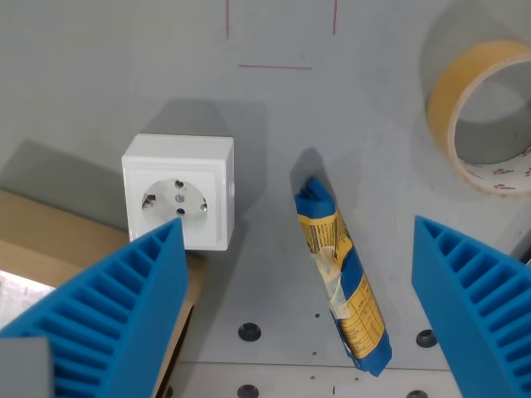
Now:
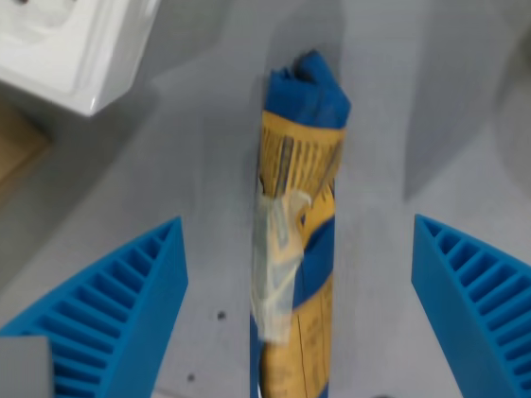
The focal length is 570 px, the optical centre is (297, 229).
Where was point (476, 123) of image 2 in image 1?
[405, 176]
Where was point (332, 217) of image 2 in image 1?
[352, 248]
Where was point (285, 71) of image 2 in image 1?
[302, 191]
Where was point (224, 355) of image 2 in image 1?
[327, 335]
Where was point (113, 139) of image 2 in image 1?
[234, 248]
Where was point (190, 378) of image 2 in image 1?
[314, 353]
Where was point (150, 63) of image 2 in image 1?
[239, 209]
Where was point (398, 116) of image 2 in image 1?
[364, 187]
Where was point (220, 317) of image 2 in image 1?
[316, 316]
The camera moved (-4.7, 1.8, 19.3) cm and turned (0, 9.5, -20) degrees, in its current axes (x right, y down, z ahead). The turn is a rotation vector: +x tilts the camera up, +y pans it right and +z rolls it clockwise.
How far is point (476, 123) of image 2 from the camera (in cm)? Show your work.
Same point in image 1: (405, 176)
Lens distortion: small
Without the rotation = (405, 176) rotated by (0, -9.5, 20) degrees = (322, 200)
Disparity in x = 322 − 476 = -154 px
Pixels from centre = 322 − 297 = 25 px
Depth = (focal length × move right − pixels from centre × move ahead) / disparity = (570 × (-4.7) − 25 × 19.3) / (-154) = (-2679 − 482.5) / (-154) = -3161.5 / (-154) = 20.5 cm
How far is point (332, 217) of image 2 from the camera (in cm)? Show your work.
Same point in image 1: (352, 248)
Lens distortion: small
Without the rotation = (352, 248) rotated by (0, -9.5, 20) degrees = (249, 249)
Disparity in x = 249 − 332 = -83 px
Pixels from centre = 249 − 297 = -48 px
Depth = (focal length × move right − pixels from centre × move ahead) / disparity = (570 × (-4.7) − (-48) × 19.3) / (-83) = (-2679 − (-926.4)) / (-83) = -1752.6 / (-83) = 21.1 cm
